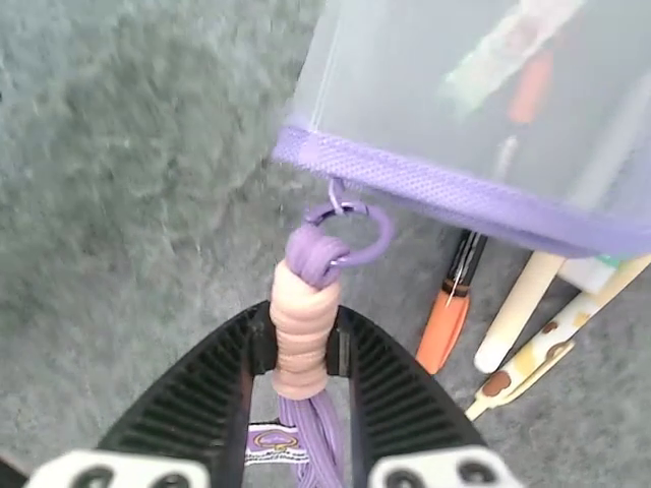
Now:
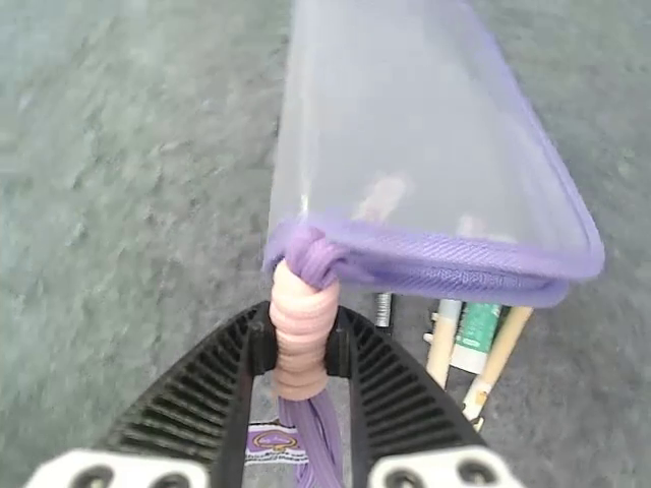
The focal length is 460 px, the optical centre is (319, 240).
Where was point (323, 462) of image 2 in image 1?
moved
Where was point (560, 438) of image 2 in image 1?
[648, 377]
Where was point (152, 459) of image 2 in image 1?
on the gripper
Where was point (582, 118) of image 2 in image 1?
out of view
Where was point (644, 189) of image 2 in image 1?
out of view
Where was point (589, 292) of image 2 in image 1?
out of view
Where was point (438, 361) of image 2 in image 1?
[548, 271]
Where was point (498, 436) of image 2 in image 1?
[580, 363]
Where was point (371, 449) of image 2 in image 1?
on the gripper
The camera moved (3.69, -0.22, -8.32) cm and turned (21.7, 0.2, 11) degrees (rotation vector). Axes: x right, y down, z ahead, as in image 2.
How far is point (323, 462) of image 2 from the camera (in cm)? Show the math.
Match in image 1: it moved, so can't triangulate
Depth by eye ≈ 14.3 cm
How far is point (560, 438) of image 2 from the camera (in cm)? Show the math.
Match in image 1: (648, 377)
Lens distortion: small
Without the rotation = (648, 377) rotated by (-21.7, -0.2, -11) degrees = (748, 515)
Disparity in x = 748 − 560 = 188 px
Pixels from centre = 748 − 319 = 429 px
Depth = (focal length × move right − pixels from centre × move ahead) / disparity = (460 × 3.69 − 429 × (-8.32)) / 188 = (1697.4 − (-3569.28)) / 188 = 5266.68 / 188 = 28.0 cm
